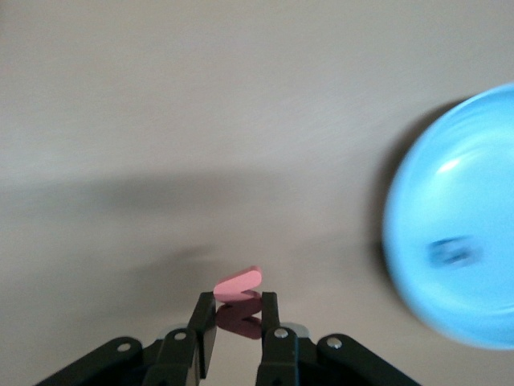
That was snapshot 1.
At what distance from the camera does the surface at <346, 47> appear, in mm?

About 234 mm from the camera.

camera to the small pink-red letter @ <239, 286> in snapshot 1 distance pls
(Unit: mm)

About 144 mm.

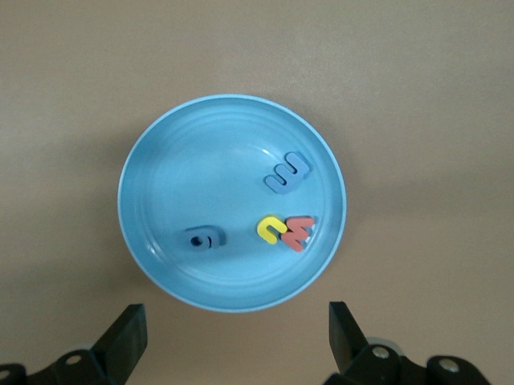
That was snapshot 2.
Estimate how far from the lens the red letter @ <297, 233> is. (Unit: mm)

The depth is 289 mm.

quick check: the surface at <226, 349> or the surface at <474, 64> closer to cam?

It looks like the surface at <474, 64> is nearer.

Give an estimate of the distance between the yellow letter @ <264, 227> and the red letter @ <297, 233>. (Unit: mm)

31 mm or so.

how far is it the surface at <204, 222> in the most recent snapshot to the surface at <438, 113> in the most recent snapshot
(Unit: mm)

Around 233 mm.

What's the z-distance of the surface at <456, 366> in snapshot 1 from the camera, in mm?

About 262 mm.

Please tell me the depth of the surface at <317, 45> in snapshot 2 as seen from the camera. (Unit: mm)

The depth is 259 mm.

